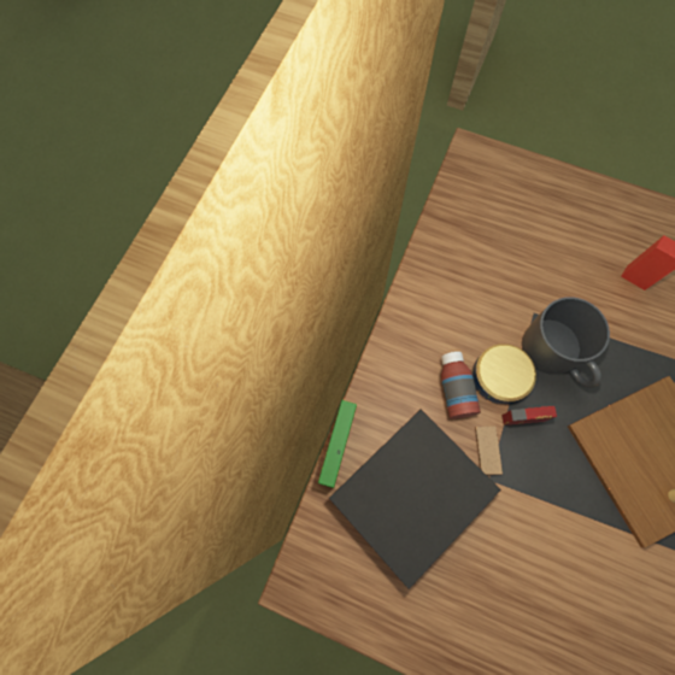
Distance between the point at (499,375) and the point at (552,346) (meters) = 0.111
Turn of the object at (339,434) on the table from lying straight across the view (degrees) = 74
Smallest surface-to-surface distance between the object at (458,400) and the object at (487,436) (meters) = 0.016
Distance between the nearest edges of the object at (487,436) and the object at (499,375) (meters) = 0.033
